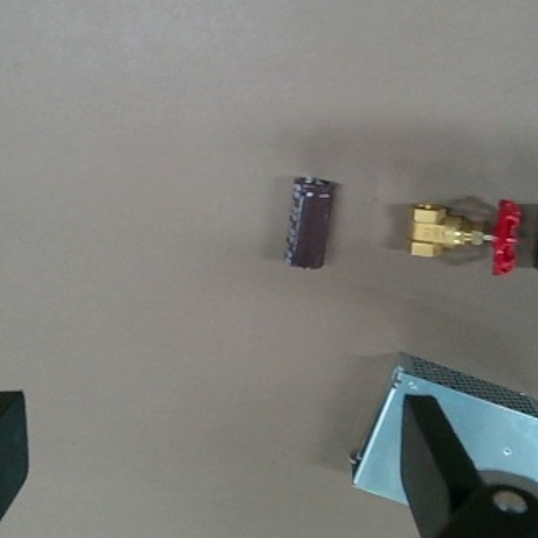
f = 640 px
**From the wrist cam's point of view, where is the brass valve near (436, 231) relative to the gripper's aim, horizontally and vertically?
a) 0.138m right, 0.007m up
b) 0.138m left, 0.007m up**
a) 0.138m right, 0.007m up

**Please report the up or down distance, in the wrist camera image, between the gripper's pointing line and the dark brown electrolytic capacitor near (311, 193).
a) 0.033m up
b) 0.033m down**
a) 0.033m up

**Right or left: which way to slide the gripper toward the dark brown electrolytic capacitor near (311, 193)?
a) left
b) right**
b) right

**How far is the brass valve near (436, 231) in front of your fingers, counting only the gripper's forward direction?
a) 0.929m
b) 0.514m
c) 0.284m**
c) 0.284m

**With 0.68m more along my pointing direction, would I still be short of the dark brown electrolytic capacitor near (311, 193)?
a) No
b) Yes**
a) No

